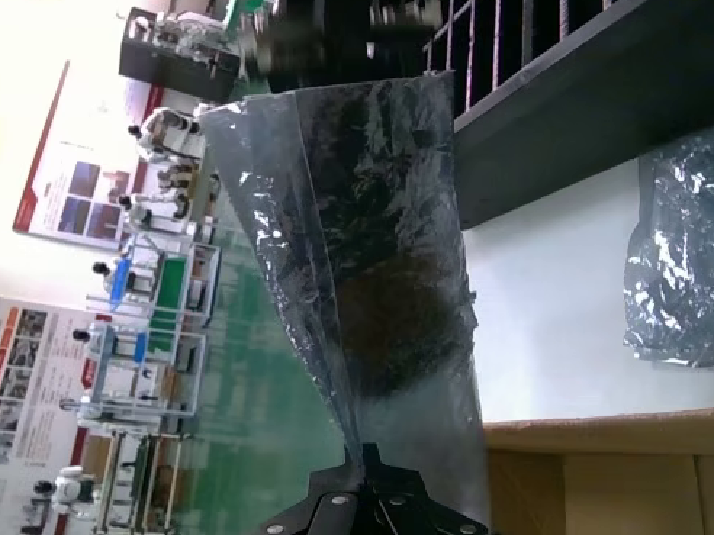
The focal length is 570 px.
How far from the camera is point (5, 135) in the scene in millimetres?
6237

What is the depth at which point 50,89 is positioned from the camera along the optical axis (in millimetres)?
6459

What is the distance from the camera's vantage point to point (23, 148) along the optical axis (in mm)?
6256

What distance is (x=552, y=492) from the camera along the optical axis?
0.446 meters

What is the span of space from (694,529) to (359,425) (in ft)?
1.025

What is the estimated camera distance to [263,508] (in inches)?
124.81

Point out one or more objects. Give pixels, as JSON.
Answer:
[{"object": "card", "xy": [391, 329]}, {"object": "packaging", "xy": [359, 229]}]

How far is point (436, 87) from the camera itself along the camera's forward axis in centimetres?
18.3

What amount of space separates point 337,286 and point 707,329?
0.982 ft

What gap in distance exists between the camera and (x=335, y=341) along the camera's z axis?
0.163 meters

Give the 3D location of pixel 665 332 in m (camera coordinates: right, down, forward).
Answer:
(0.205, 0.043, 0.384)

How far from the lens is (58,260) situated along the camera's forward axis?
6.149 metres

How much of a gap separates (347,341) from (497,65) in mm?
387

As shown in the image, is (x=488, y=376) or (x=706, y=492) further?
(x=488, y=376)

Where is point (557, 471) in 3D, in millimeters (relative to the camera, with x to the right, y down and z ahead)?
(157, 160, 453)

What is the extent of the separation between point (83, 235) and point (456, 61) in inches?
257.60

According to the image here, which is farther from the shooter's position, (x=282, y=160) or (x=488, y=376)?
(x=488, y=376)
